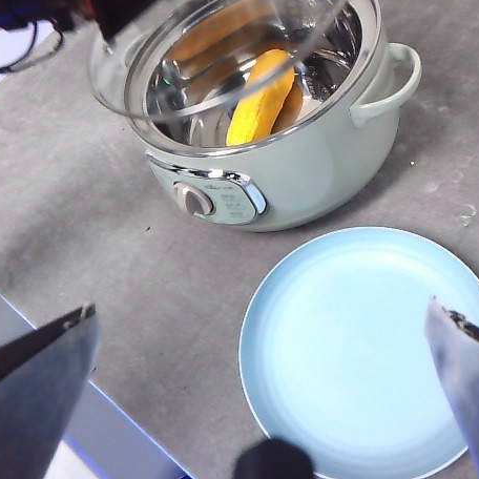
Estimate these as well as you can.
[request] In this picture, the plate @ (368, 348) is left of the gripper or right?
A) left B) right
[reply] B)
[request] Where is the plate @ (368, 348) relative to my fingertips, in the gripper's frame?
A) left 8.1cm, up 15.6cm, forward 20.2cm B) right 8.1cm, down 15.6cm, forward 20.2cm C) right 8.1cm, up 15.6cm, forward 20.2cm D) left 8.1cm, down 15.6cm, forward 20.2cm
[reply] B)
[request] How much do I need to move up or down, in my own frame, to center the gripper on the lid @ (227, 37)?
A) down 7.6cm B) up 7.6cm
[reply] B)
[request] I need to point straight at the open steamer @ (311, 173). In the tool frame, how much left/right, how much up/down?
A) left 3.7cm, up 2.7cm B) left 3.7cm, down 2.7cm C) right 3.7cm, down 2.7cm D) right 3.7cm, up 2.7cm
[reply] C)
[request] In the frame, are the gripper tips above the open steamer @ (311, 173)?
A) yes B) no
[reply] B)
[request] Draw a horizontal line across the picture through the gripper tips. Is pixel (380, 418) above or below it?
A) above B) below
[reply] B)
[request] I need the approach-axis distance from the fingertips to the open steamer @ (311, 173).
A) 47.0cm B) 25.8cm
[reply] B)
